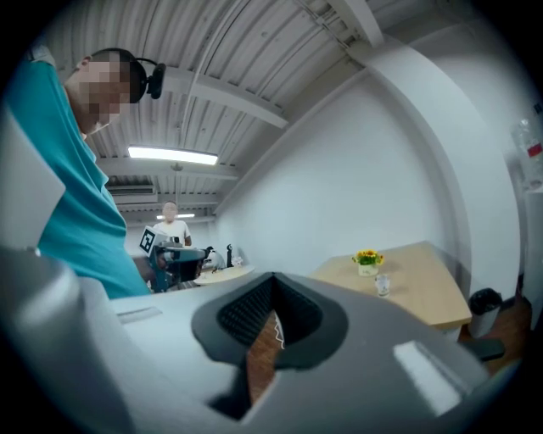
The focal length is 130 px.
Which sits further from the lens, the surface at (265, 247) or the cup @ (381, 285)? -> the surface at (265, 247)
